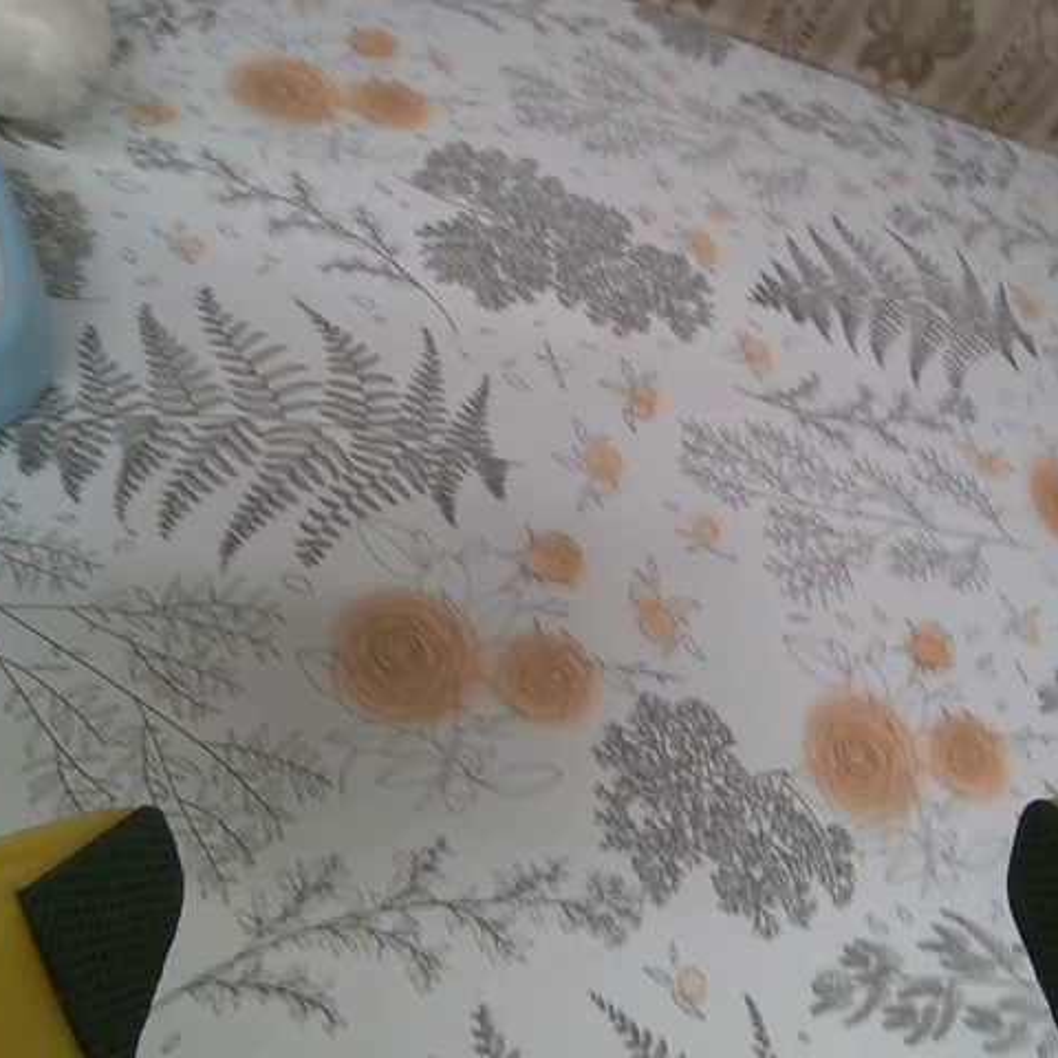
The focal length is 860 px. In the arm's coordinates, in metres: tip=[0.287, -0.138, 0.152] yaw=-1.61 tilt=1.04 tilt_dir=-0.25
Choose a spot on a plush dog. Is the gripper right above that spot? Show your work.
Plush dog: pixel (23, 60)
Spot straight below the gripper: (397, 962)
Gap right in the image ≈ -0.136 m
Gap up in the image ≈ 0.215 m
Image right, in the arm's axes = (cos(yaw), sin(yaw)) = (cos(-1.61), sin(-1.61)) = (-0.039, -0.999)
Image up, in the arm's axes = (-sin(yaw), cos(yaw)) = (0.999, -0.039)
Move = gap right * image right + gap up * image up = -0.136 * (-0.039, -0.999) + 0.215 * (0.999, -0.039) = (0.220, 0.127) m
Target = tip + move = (0.287, -0.138) + (0.220, 0.127) = (0.507, -0.011) m
Length of the move = sqrt(0.220^2 + 0.127^2) = 0.254 m
Lined up (within 0.02 m)? 0.254 >= 0.02, so no
